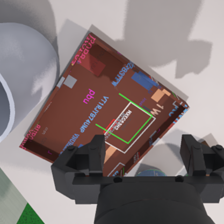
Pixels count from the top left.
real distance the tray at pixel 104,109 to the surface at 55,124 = 7 cm
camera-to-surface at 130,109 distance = 24 cm
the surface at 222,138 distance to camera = 25 cm
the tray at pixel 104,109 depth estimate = 24 cm
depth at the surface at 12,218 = 73 cm
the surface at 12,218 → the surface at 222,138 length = 76 cm
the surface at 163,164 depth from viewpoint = 28 cm
